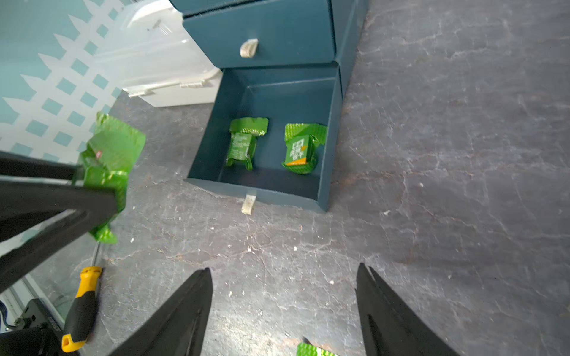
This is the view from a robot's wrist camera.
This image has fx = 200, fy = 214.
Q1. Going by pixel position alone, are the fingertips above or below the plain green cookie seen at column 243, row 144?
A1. Below

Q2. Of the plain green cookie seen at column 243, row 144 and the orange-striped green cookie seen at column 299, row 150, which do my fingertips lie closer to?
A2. The orange-striped green cookie

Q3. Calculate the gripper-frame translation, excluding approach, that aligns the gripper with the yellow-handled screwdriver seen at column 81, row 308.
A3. Left: 12.3 in, down: 9.1 in

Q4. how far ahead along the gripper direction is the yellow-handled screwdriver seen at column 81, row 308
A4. Approx. 4.9 in

